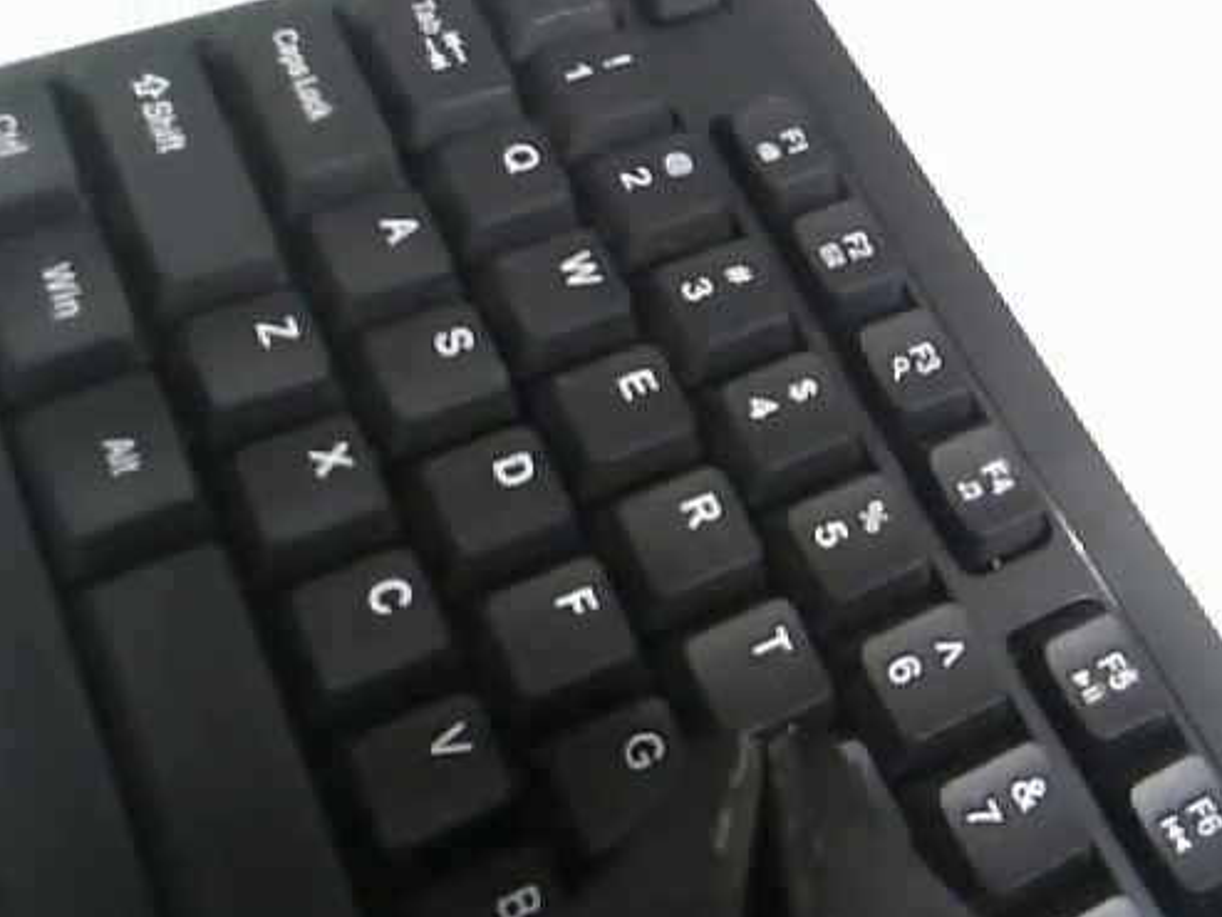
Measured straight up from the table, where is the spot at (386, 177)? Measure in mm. Measured up from the table, the spot at (386, 177) is at 18 mm.
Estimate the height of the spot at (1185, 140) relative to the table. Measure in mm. The spot at (1185, 140) is 0 mm above the table.
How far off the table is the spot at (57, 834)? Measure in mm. Relative to the table, the height of the spot at (57, 834) is 15 mm.
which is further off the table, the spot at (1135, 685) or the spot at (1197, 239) The one that's higher is the spot at (1135, 685).
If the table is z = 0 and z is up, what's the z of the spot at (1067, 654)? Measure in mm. Measured up from the table, the spot at (1067, 654) is at 21 mm.
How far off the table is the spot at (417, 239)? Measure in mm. The spot at (417, 239) is 20 mm above the table.
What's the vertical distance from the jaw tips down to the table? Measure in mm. The tool tip's height over the table is 34 mm.
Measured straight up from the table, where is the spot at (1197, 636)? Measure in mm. Measured up from the table, the spot at (1197, 636) is at 18 mm.
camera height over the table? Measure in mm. The camera is 157 mm above the table.
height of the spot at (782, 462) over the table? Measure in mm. Relative to the table, the height of the spot at (782, 462) is 20 mm.
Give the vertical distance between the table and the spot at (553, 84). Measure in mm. Measured up from the table, the spot at (553, 84) is at 20 mm.
